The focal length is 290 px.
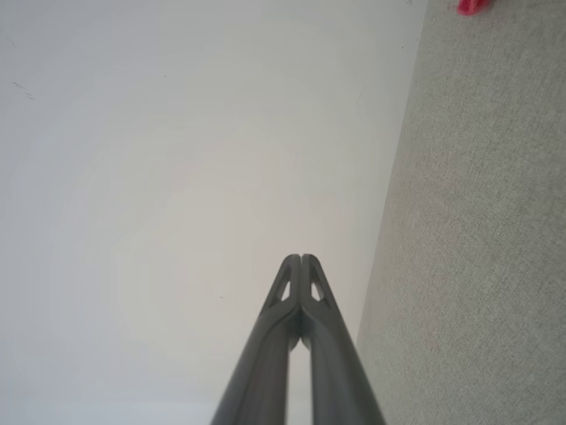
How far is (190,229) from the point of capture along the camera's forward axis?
23.65 inches

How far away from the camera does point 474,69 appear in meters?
0.191

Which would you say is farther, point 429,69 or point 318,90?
point 318,90

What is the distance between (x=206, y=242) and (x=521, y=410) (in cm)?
55.0

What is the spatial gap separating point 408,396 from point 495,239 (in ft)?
0.680

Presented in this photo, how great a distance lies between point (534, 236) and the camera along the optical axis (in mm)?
141

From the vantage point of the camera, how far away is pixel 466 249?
0.646 ft

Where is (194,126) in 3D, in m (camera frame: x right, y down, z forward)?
(-0.157, -0.152, 0.520)

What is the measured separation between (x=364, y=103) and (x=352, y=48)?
3.60 inches

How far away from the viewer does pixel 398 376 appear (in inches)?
12.25

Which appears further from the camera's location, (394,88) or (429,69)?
(394,88)

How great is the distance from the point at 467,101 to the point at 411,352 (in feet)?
0.770

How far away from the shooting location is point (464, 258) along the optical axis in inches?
7.79

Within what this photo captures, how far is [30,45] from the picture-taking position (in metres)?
0.448

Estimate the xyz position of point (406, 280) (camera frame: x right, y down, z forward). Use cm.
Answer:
(12.7, 7.0, 29.3)

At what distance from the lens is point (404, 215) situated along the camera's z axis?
30.3 cm

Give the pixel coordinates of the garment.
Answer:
(473,5)
